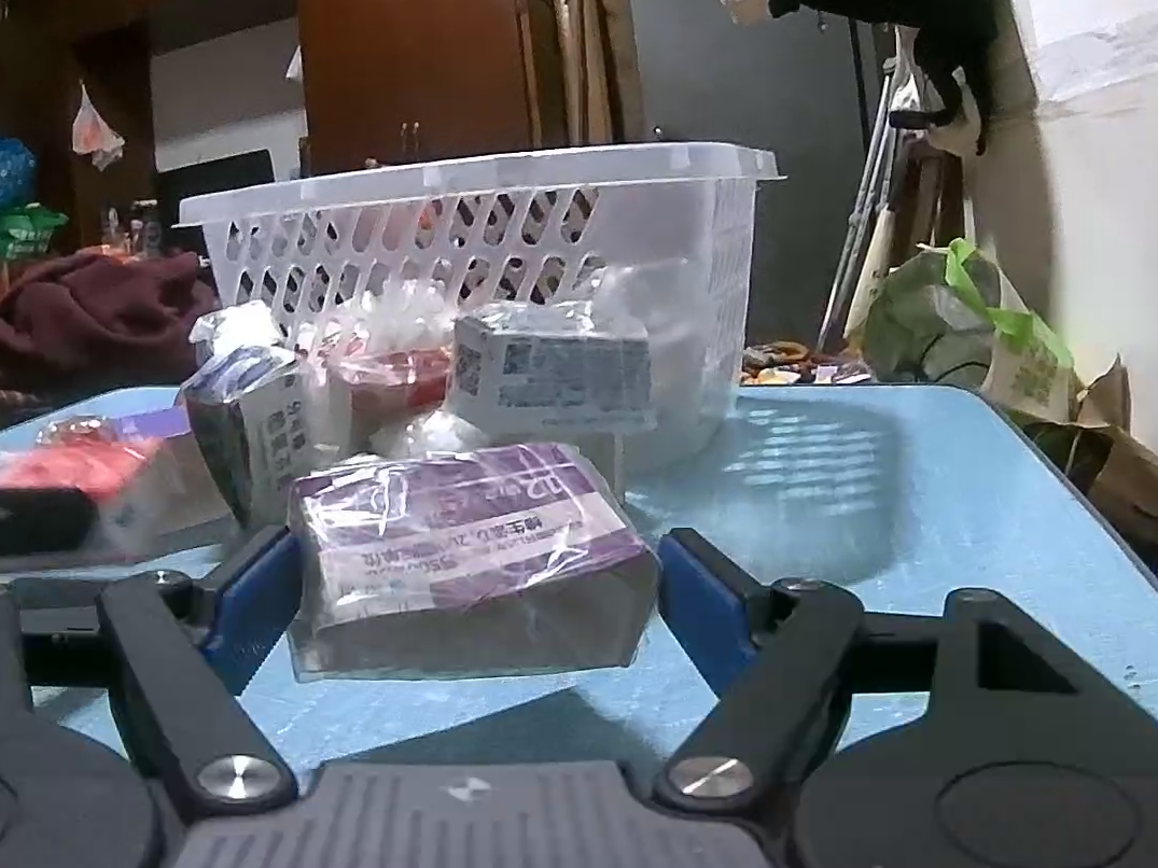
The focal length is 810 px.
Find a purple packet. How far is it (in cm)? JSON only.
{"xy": [470, 559], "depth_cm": 12.9}
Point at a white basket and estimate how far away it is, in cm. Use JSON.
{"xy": [491, 236], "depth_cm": 31.4}
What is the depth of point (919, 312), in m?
0.869
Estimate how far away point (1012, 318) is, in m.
0.667
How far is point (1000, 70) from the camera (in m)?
1.107
